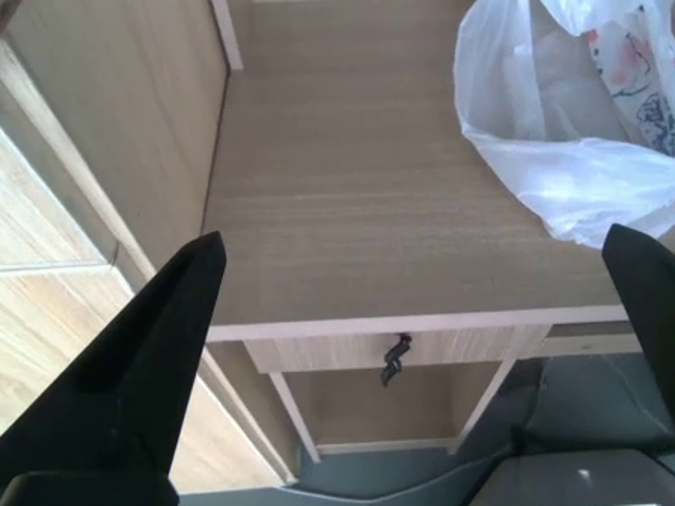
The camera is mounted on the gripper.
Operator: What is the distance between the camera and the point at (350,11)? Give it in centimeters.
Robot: Roughly 65 centimeters.
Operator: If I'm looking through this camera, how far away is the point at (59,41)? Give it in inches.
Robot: 10 inches.
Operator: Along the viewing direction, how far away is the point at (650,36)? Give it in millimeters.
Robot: Somewhere near 486 millimeters.
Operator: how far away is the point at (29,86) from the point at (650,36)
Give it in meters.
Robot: 0.53 meters or so.
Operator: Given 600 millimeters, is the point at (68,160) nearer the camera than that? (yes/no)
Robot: yes
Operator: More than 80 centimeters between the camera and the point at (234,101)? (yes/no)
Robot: no
